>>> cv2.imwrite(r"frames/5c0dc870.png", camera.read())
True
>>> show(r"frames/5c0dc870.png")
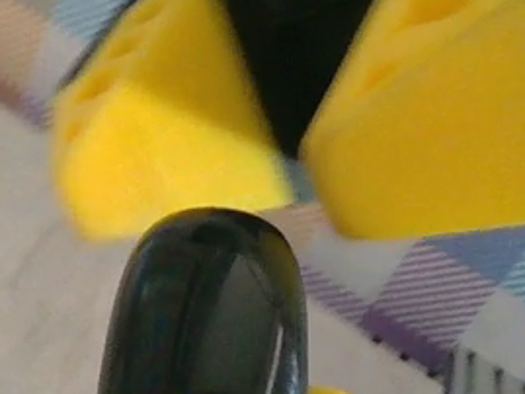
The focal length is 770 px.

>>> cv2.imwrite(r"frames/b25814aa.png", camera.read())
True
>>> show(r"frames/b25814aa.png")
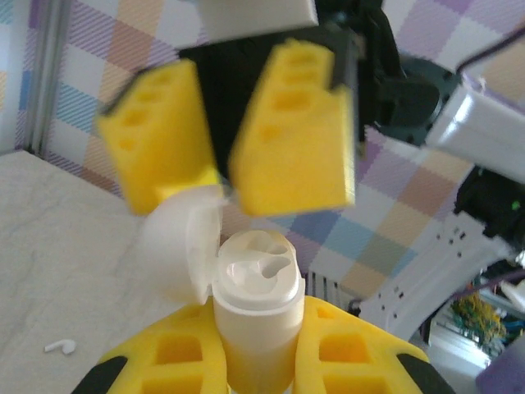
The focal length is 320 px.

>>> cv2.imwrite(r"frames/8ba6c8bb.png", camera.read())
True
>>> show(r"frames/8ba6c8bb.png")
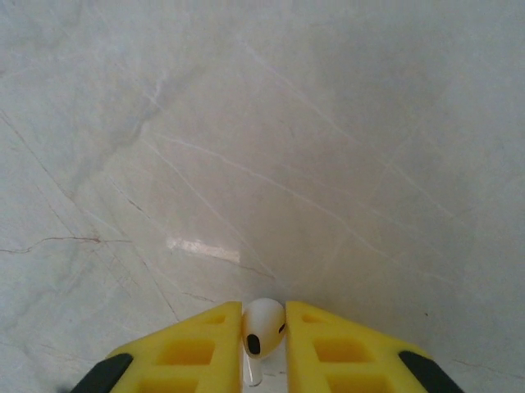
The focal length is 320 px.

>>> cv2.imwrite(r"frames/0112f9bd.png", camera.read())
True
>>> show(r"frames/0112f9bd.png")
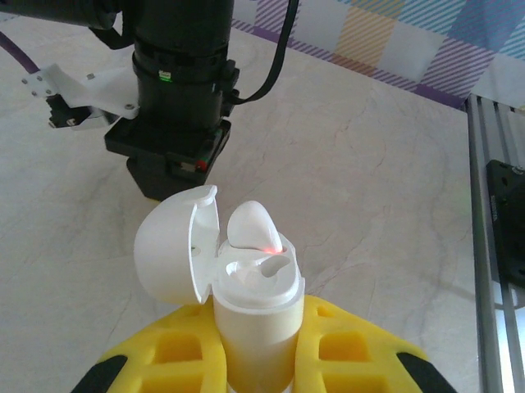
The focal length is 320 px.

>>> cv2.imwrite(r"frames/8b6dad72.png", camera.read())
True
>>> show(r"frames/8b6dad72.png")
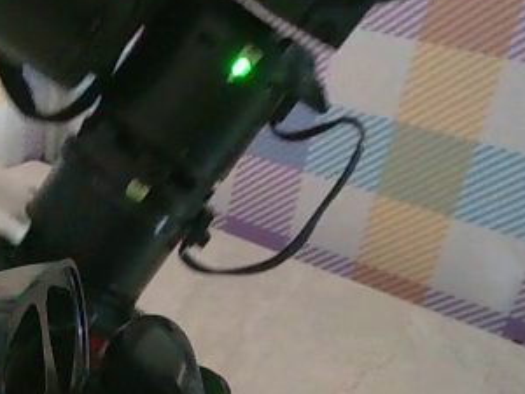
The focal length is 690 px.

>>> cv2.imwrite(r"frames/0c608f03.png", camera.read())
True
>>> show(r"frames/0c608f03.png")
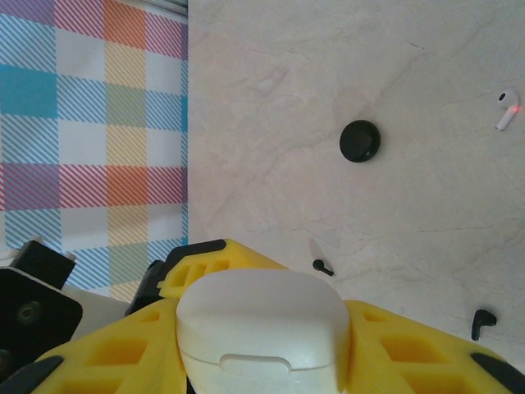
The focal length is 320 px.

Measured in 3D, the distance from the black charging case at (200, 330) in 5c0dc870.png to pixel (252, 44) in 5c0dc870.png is 113 mm.
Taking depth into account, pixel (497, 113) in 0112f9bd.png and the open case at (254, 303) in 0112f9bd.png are 664 mm apart.
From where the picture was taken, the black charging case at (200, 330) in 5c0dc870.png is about 68 mm away.
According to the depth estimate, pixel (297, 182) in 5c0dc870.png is 181 mm from the camera.
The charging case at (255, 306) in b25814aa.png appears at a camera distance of 63 mm.
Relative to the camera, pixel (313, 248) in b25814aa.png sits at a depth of 772 mm.
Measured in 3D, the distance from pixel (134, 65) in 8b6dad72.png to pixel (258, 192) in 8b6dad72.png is 659 mm.
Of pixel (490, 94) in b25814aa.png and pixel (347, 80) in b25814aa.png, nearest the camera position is pixel (347, 80) in b25814aa.png.
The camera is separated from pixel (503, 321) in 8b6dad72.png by 808 mm.
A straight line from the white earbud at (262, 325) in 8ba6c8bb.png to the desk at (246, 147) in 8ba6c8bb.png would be 49 mm long.
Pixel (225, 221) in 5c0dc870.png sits 76 mm from the camera.
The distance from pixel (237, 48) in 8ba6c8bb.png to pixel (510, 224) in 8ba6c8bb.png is 72 mm.
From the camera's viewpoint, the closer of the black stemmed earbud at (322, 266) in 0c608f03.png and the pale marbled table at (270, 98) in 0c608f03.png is the black stemmed earbud.
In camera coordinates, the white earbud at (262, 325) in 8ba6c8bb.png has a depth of 89 mm.
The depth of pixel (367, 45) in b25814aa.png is 131 mm.
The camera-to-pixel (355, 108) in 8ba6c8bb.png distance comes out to 70 mm.
